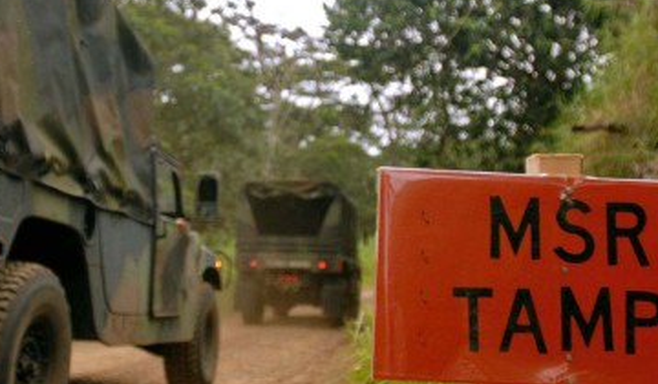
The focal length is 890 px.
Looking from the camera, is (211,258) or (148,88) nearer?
(148,88)

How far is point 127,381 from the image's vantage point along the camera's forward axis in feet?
23.6

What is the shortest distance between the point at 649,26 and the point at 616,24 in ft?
2.20

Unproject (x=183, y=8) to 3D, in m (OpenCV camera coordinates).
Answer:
(-2.75, -3.48, 16.64)

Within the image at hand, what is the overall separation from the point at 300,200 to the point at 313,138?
18.7m

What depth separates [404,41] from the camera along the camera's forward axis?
13.7 m

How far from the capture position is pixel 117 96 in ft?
17.9

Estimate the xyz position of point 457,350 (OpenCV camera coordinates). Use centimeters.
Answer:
(29, 35, 205)

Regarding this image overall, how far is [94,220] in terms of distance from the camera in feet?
16.0

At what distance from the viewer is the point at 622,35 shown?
9.65 metres

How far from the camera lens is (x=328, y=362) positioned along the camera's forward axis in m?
8.88

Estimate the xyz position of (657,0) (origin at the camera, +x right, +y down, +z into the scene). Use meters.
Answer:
(3.35, -1.96, 9.45)

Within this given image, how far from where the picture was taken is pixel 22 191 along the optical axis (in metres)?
3.98

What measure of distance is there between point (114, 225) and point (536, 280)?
11.7ft

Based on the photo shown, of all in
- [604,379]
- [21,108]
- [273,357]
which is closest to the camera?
[604,379]

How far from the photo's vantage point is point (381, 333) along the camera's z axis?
2.04 m

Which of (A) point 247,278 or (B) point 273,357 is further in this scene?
(A) point 247,278

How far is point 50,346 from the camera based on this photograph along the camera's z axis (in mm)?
4206

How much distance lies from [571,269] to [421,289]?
0.34 meters

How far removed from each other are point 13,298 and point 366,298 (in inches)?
632

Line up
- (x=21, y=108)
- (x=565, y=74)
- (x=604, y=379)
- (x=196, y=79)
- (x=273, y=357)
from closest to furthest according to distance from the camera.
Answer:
(x=604, y=379) < (x=21, y=108) < (x=273, y=357) < (x=565, y=74) < (x=196, y=79)

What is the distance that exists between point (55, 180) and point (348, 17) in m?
10.2

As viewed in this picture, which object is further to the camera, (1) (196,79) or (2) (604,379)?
(1) (196,79)
